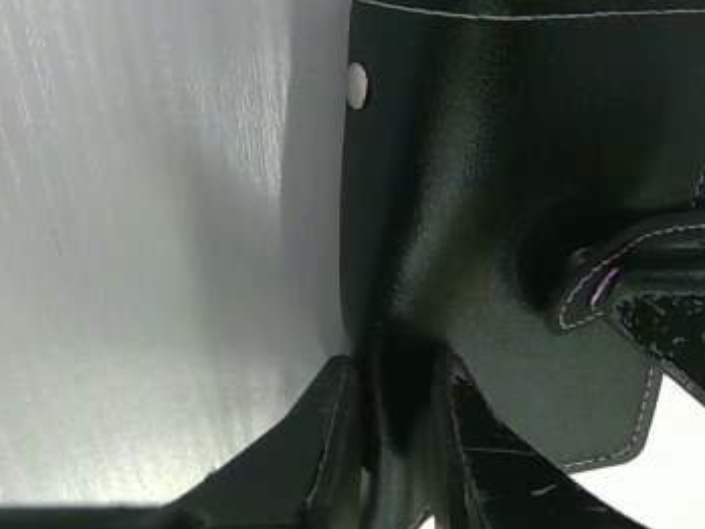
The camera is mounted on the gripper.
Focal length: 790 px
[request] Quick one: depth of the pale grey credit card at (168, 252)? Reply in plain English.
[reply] There isn't a pale grey credit card in this view.
[request] Give a pixel on the card holder, and its distance along the optical axis in centimetres.
[reply] (544, 132), 12.5 cm
[request] Depth estimate for point (479, 435), please. Reply in plain English.
[reply] About 10.1 cm.
